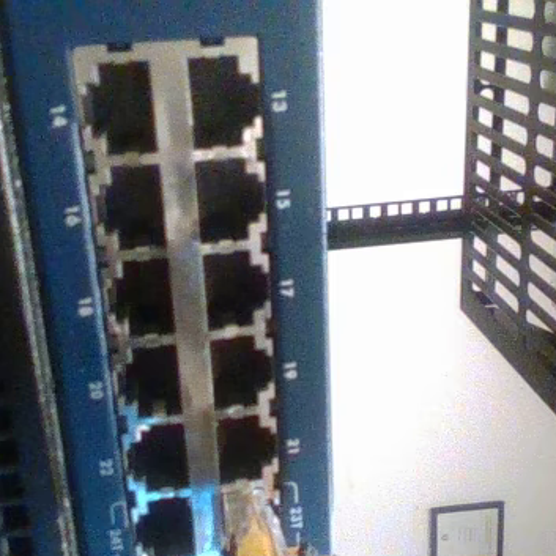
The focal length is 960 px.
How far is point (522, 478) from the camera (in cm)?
454.9
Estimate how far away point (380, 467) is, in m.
4.447
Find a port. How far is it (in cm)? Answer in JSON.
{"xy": [224, 93], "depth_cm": 13.7}
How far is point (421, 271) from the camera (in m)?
3.611
